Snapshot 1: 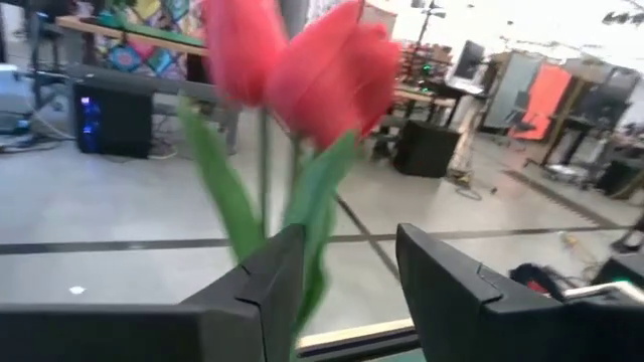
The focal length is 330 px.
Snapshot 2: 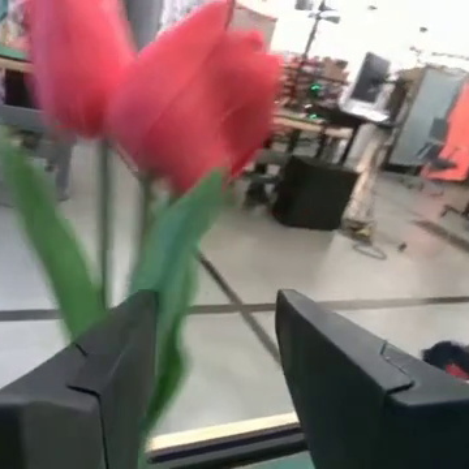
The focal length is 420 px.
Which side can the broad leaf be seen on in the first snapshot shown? Left
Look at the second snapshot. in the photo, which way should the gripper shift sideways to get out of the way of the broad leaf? Right
